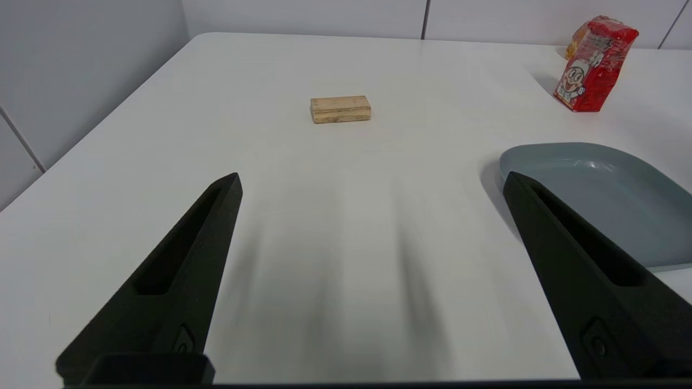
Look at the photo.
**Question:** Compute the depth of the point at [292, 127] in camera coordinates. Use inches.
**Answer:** about 14.1 in

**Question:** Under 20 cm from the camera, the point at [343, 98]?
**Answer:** no

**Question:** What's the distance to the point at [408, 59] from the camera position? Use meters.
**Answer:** about 0.516 m

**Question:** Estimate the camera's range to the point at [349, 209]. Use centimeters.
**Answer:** about 26.7 cm

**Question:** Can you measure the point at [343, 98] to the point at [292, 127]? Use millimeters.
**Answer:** about 65 mm

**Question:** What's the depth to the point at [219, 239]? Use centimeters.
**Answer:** about 9.9 cm

